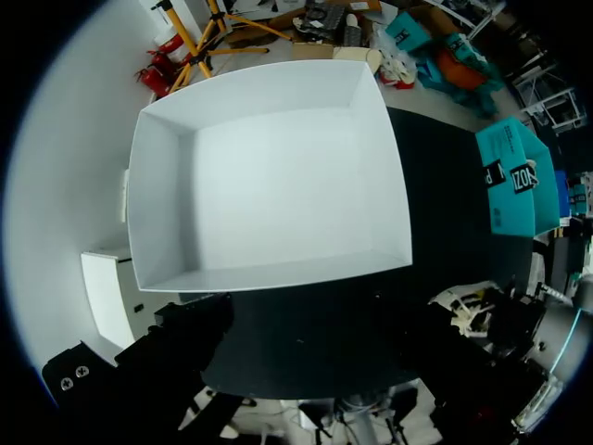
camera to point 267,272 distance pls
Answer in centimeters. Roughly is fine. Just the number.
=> 28
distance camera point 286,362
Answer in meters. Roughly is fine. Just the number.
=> 0.35
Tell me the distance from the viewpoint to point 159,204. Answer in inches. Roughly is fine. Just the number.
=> 11
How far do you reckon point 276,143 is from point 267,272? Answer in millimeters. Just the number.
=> 230
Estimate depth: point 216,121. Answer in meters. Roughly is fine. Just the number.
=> 0.33
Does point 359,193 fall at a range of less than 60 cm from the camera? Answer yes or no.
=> yes
